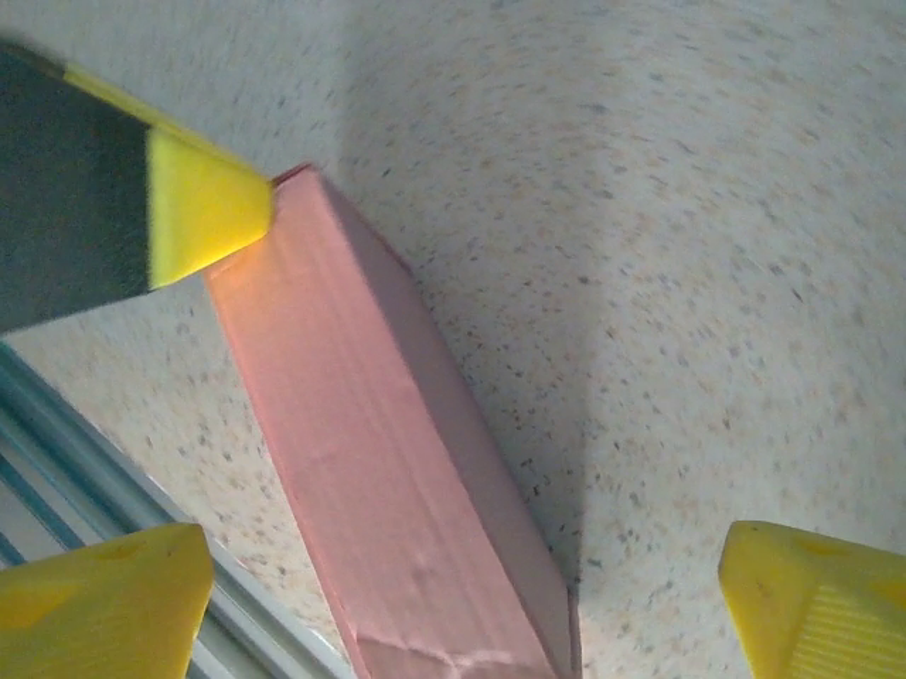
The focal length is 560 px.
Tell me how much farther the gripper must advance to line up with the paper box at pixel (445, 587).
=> 18 mm ahead.
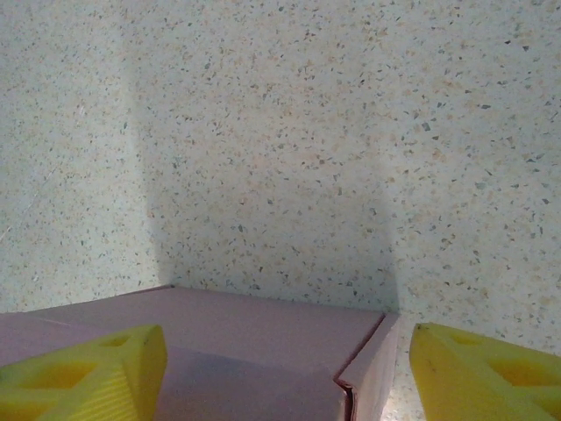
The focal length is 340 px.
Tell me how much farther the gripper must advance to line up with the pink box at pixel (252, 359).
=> 10 mm ahead.
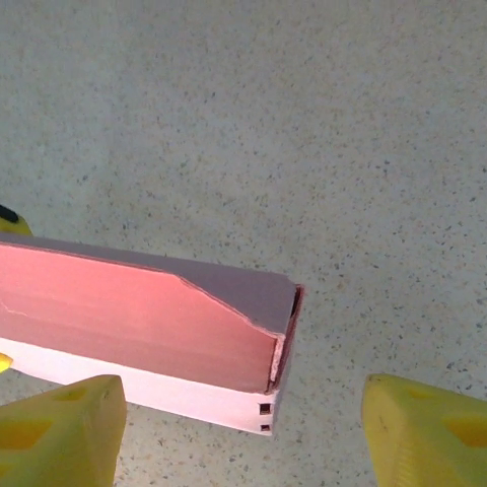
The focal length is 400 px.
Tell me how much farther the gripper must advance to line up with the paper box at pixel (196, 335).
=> 40 mm ahead.
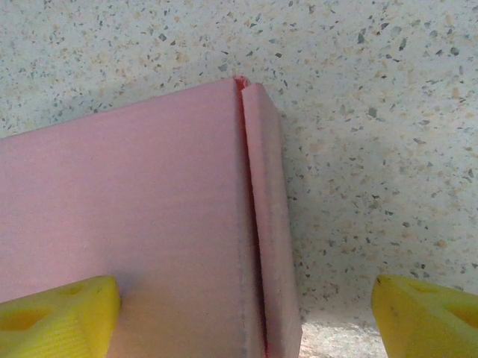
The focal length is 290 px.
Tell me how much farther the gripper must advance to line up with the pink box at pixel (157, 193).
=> 20 mm ahead.
